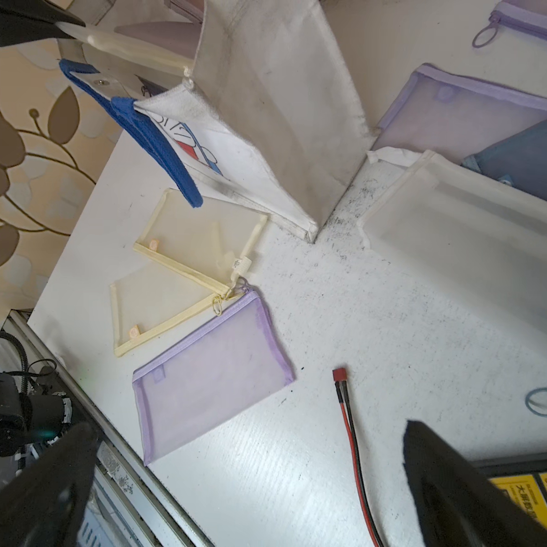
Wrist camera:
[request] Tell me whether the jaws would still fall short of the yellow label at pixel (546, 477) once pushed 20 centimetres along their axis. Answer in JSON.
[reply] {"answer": false}
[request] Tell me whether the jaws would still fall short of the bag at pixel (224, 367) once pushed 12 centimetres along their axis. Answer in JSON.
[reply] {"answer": true}
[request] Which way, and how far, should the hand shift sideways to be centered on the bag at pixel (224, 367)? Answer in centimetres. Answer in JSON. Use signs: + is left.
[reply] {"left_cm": 2.4}
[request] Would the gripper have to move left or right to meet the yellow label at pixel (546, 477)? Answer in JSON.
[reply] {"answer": "right"}
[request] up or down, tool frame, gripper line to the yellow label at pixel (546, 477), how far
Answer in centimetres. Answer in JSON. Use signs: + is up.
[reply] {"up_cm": -13.1}
